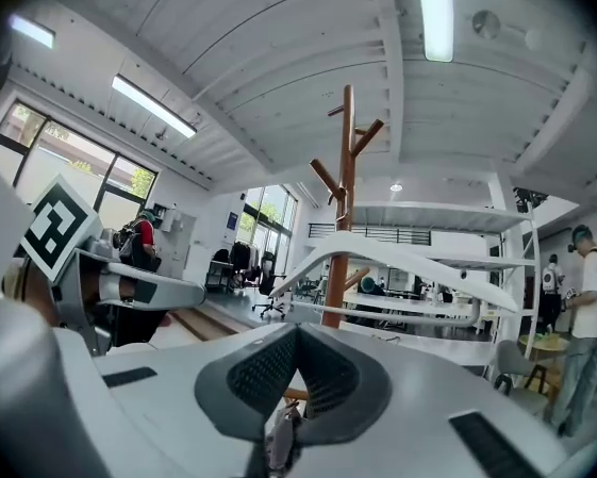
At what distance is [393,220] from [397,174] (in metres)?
0.819

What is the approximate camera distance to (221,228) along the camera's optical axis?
397.1cm

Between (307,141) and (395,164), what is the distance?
1.265m

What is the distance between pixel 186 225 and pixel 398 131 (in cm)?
372.9

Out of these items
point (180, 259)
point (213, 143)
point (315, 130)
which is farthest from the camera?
point (180, 259)

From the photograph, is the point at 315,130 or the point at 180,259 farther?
the point at 180,259

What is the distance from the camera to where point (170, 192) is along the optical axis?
9.195 ft

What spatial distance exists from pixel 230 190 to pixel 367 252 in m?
3.736

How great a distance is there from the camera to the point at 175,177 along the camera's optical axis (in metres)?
2.844

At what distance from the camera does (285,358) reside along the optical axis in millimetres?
88

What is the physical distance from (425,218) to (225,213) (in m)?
4.208

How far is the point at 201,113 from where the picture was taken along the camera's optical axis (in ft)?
4.946

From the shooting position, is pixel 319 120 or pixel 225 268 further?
pixel 225 268

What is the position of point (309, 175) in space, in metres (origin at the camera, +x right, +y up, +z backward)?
(0.170, 1.041, -2.523)

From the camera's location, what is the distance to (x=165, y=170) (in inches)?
104.26

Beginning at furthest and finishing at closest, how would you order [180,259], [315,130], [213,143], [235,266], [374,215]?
[235,266] > [180,259] > [213,143] > [315,130] > [374,215]

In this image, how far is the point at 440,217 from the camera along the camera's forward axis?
4.111 ft

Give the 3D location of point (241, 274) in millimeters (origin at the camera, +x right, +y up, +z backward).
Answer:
(-1635, -992, -4380)

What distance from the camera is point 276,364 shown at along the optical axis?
8.0 centimetres

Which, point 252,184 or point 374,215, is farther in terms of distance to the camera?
point 252,184

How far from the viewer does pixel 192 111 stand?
1.616 metres

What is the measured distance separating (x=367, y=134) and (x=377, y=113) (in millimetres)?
1789

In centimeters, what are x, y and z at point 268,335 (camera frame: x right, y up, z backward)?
(-1.8, -5.8, -8.7)
